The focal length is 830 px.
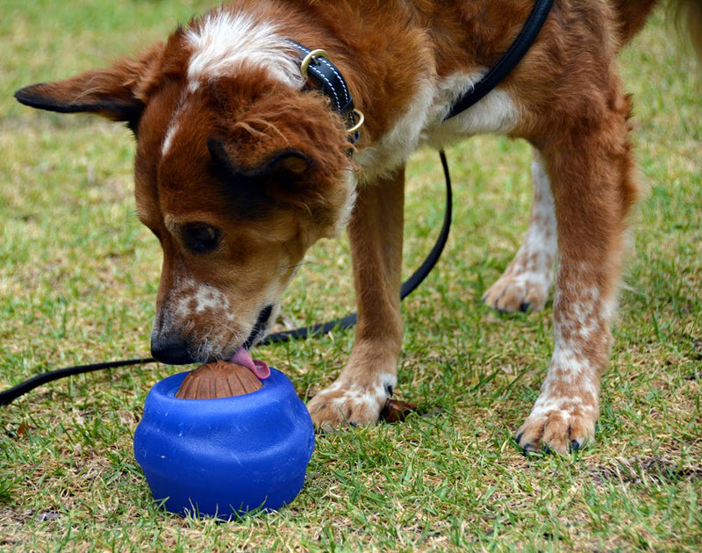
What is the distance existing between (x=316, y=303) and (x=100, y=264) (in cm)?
140

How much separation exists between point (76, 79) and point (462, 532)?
1.94 metres

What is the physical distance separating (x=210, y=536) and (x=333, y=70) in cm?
141

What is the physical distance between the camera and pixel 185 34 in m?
2.73

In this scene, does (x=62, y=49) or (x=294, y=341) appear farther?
(x=62, y=49)

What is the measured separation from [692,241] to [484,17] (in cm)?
238

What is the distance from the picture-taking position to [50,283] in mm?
4555

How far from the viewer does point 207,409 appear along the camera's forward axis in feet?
7.48

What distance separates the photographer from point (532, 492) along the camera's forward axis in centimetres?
249

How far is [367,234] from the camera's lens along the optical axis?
343 centimetres

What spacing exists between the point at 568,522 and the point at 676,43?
3445 mm

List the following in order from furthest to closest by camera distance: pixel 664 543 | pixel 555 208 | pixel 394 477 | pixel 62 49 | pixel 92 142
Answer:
1. pixel 62 49
2. pixel 92 142
3. pixel 555 208
4. pixel 394 477
5. pixel 664 543

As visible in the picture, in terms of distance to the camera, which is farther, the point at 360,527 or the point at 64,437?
the point at 64,437

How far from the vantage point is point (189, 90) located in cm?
252

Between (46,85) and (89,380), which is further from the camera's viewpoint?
(89,380)

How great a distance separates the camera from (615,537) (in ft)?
7.22

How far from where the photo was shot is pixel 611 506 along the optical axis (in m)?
2.33

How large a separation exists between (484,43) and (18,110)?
597 centimetres

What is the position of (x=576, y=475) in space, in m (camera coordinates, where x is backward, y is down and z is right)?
(-2.59, 0.62, 0.71)

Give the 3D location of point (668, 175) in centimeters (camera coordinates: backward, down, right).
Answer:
(-550, -67, 211)

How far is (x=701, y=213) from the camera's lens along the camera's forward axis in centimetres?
489

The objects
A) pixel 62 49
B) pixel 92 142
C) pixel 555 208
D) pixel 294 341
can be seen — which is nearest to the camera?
pixel 555 208

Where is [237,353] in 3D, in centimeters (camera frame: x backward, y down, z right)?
(-272, 25, -37)
